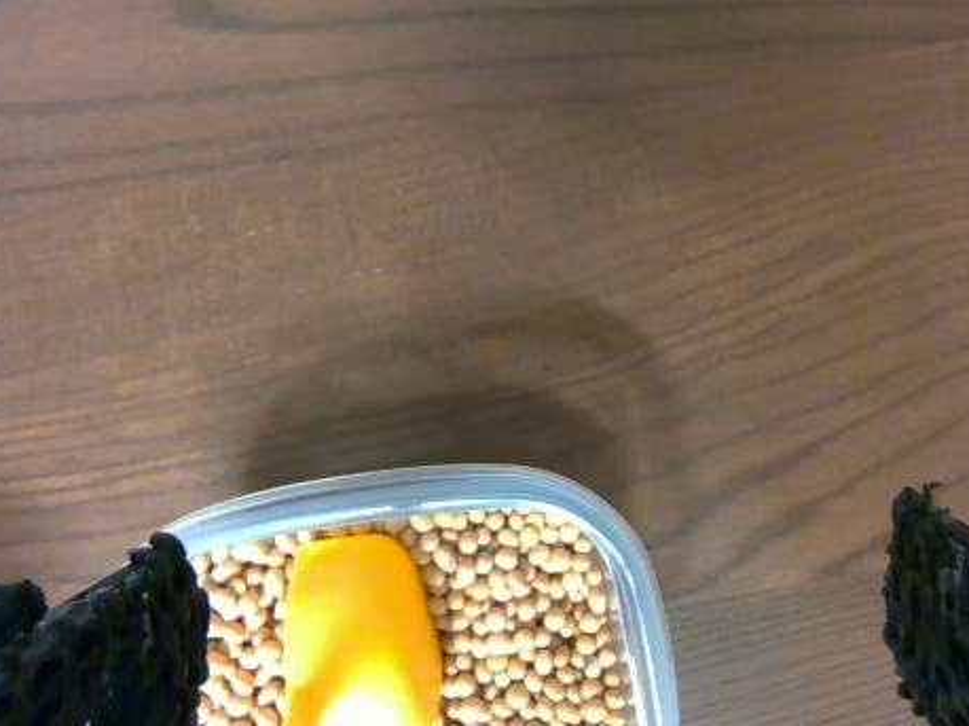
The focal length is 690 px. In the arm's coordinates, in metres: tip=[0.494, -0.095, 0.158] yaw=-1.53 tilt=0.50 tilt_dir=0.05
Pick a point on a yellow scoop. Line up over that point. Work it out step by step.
Yellow scoop: pixel (362, 642)
Spot straight below the gripper: (523, 491)
Offset right in the picture ≈ -0.042 m
Offset up in the picture ≈ -0.038 m
Picture right, in the arm's axes = (cos(yaw), sin(yaw)) = (cos(-1.53), sin(-1.53)) = (0.041, -0.999)
Picture up, in the arm's axes = (-sin(yaw), cos(yaw)) = (0.999, 0.041)
Move = offset right × picture right + offset up × picture up = -0.042 × (0.041, -0.999) + (-0.038) × (0.999, 0.041) = (-0.040, 0.040) m
Goal = tip + move = (0.494, -0.095) + (-0.040, 0.040) = (0.454, -0.055) m
Length of the move = √((-0.040)² + 0.040²) = 0.057 m
Lined up to begin with (within 0.02 m)? 0.057 ≥ 0.02, so no
